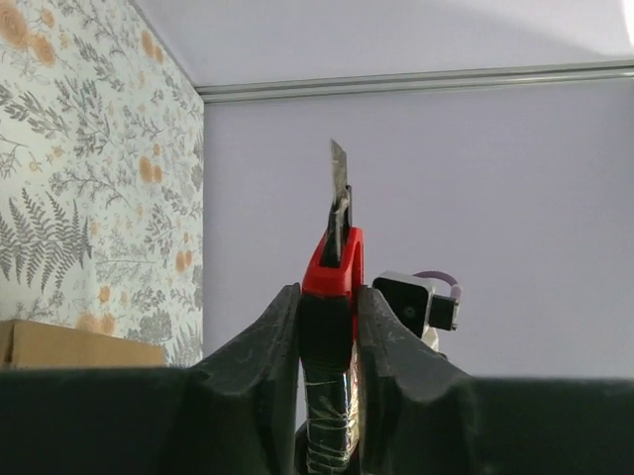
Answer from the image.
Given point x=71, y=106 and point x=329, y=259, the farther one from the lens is point x=71, y=106.
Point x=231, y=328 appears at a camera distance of 867 millimeters.
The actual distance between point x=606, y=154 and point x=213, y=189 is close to 831 millimeters.
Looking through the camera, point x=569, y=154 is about 863 millimeters away.
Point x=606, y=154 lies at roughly 856 millimeters from the camera.
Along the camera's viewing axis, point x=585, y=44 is 795 millimeters out.
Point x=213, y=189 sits 919 millimeters from the camera.
